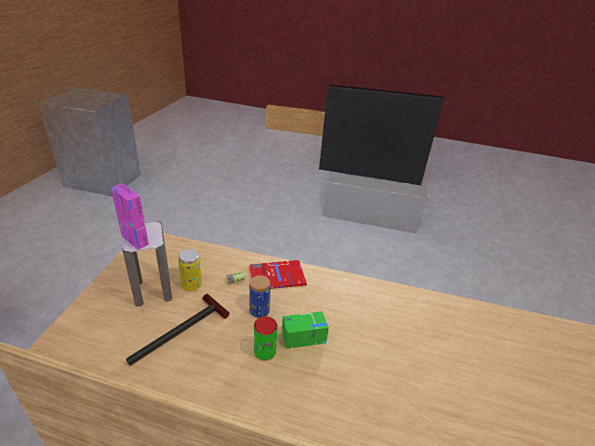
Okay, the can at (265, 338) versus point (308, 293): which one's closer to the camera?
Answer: The can at (265, 338)
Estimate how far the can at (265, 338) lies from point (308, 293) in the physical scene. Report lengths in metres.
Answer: 0.33m
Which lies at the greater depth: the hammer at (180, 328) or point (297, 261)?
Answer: Point (297, 261)
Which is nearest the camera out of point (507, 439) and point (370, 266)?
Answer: Point (507, 439)
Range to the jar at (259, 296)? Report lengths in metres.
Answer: 1.28m
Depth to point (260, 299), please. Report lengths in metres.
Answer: 1.29m
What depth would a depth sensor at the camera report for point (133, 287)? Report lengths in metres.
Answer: 1.29m
